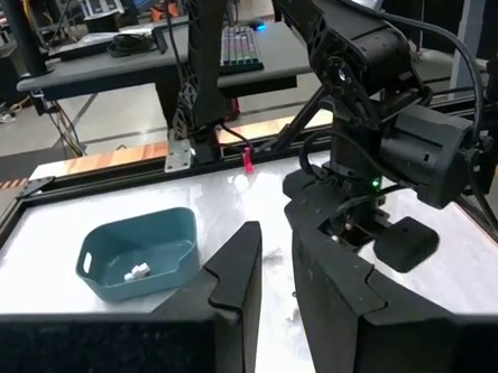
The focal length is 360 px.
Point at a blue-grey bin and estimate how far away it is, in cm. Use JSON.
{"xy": [153, 239], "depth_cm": 53.0}
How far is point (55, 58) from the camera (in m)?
1.053
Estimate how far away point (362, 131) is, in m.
0.333
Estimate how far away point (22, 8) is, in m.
0.905
